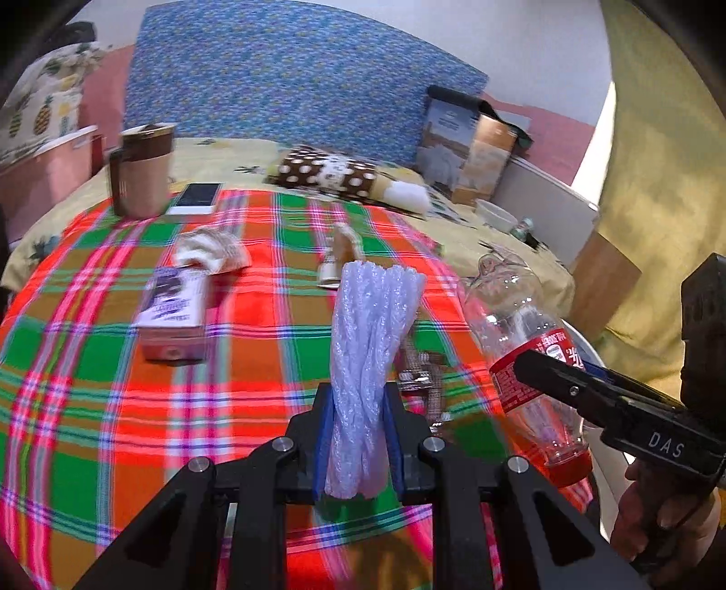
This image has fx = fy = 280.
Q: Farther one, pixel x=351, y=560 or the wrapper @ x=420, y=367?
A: wrapper @ x=420, y=367
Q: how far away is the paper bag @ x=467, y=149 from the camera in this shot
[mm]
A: 1040
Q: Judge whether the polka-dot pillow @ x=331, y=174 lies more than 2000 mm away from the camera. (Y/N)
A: N
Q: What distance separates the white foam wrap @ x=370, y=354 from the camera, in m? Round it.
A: 0.12
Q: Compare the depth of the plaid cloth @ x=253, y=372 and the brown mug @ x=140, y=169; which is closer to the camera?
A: plaid cloth
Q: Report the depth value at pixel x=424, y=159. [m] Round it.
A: 1.32
